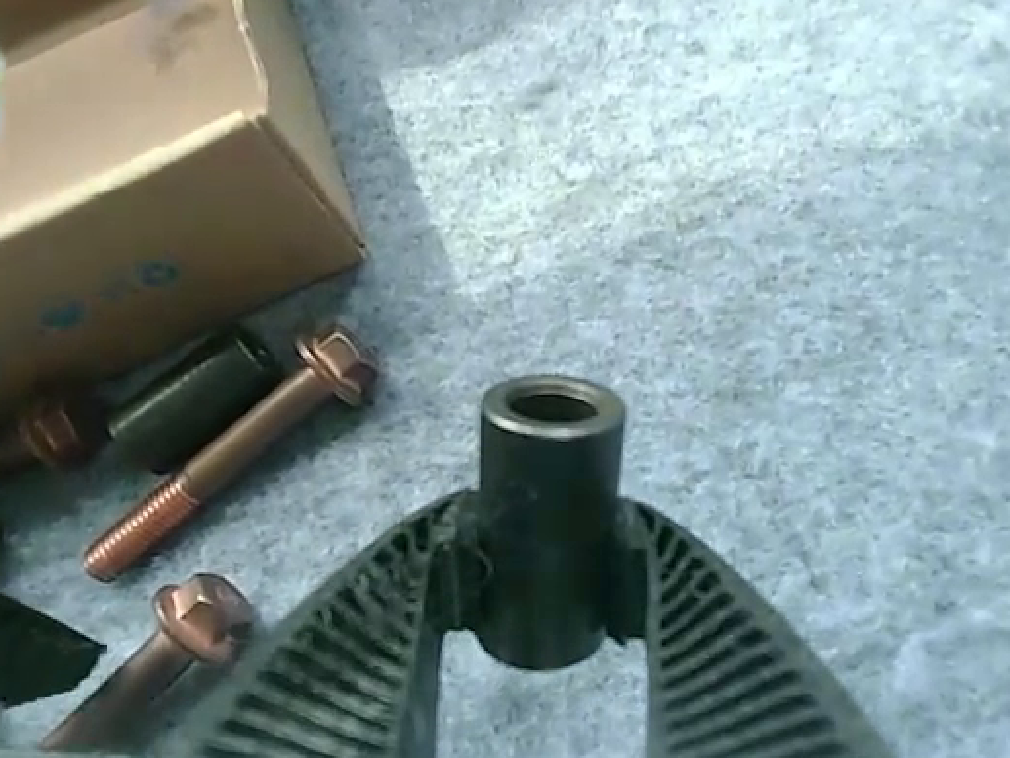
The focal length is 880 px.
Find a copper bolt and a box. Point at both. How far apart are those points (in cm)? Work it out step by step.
Copper bolt: at (340, 368), depth ≈ 18.7 cm
Box: at (159, 192), depth ≈ 17.2 cm
Gap in the image plane ≈ 4.6 cm
Depth gap = 18.7 − 17.2 = 1.5 cm
Distance = √(gap in the image plane² + depth gap²) = √(4.6² + 1.5²) = 4.8 cm
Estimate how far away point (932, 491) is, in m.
0.167
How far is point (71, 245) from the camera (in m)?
0.174
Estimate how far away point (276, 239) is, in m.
0.194
